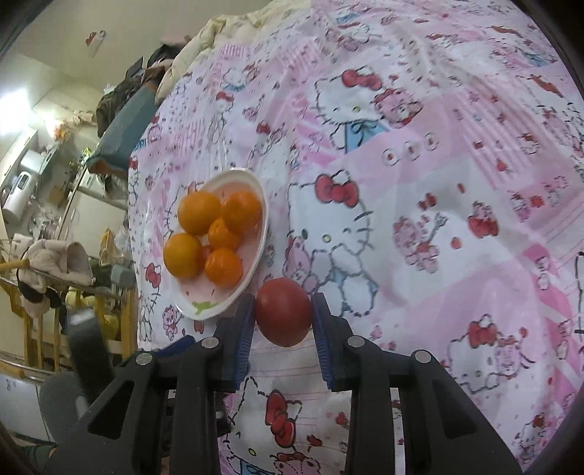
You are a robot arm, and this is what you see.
If I'm looking through this camera, how far away is the spot at pixel x=357, y=101 in mm? Format: JSON
=> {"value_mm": 210}
whether the spot at pixel x=429, y=328 is farther from the viewer than the spot at pixel x=298, y=127
Format: JSON
=> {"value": false}
What distance separates the spot at pixel x=298, y=127 from the spot at pixel x=314, y=243 in mm? Format: JSON
=> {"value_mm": 146}
Which is farther away in this picture, the spot at pixel x=298, y=62 or the spot at pixel x=292, y=270? Format: JSON
=> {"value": "spot at pixel x=298, y=62"}
Depth estimate for the spot at pixel x=434, y=125, please. (Unit: mm) Format: JSON
=> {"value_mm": 146}
What is the direct line distance between the spot at pixel x=357, y=101 and the spot at pixel x=429, y=328 in mm? Format: JSON
=> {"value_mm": 237}
Could you estimate how far the spot at pixel x=314, y=243 is from the camera in mm? Format: JSON
=> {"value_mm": 192}
What's the distance between the spot at pixel x=298, y=62 and the spot at pixel x=434, y=125 in mm? Format: JSON
=> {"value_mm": 274}
